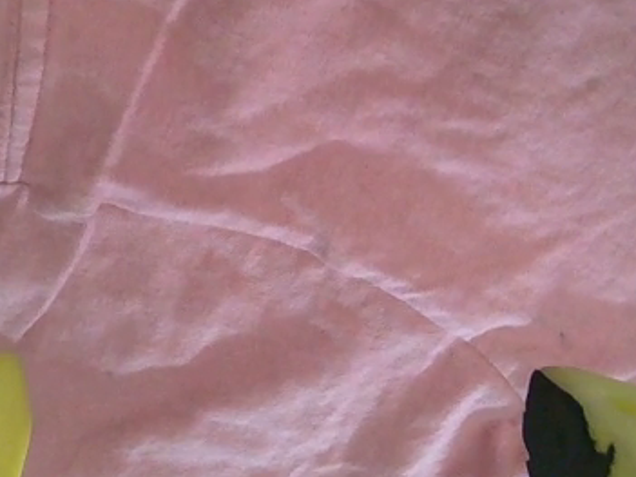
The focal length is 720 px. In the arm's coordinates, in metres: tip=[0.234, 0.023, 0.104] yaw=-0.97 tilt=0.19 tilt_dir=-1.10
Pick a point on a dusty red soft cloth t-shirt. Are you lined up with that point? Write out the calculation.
Dusty red soft cloth t-shirt: at (410, 68)
Spot straight below the gripper: (203, 111)
Error right in the picture ≈ 0.053 m
Error up in the picture ≈ 0.006 m
Picture right, in the arm's axes = (cos(yaw), sin(yaw)) = (cos(-0.97), sin(-0.97)) = (0.565, -0.825)
Picture up, in the arm's axes = (-sin(yaw), cos(yaw)) = (0.825, 0.565)
Move = error right × picture right + error up × picture up = 0.053 × (0.565, -0.825) + 0.006 × (0.825, 0.565) = (0.035, -0.040) m
Target = tip + move = (0.234, 0.023) + (0.035, -0.040) = (0.269, -0.017) m
Length of the move = √(0.035² + (-0.040)²) = 0.053 m
Lined up (within 0.02 m)? 0.053 ≥ 0.02, so no
